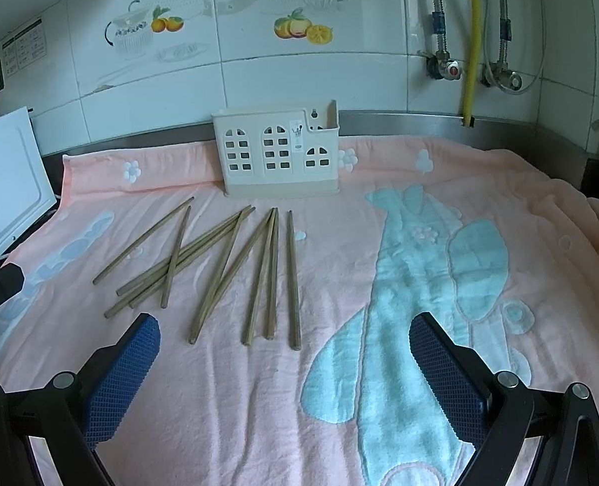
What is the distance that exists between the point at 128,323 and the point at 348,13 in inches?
21.86

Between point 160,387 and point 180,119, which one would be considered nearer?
point 160,387

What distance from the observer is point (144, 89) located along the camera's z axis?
0.480 meters

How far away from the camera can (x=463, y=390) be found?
0.069m

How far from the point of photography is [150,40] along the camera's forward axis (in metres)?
0.424

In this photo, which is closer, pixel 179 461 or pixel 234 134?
pixel 179 461

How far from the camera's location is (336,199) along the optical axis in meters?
0.477

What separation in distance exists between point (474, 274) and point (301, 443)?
0.258 metres

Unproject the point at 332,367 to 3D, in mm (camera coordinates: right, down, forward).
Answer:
(28, 103, 240)

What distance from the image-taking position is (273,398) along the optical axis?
0.715 ft

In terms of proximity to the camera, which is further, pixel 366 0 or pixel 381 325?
pixel 366 0

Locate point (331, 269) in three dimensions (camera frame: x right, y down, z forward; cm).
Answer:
(3.6, 2.9, 34.4)

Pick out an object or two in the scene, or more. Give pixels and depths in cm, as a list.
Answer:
- pink towel (233, 415): 20.5 cm
- cream utensil holder (280, 155): 45.7 cm

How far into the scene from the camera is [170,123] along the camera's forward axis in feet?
1.722

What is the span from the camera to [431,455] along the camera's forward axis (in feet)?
0.542

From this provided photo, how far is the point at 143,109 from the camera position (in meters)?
0.505

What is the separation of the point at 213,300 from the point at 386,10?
1.711 ft

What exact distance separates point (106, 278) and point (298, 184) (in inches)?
12.61
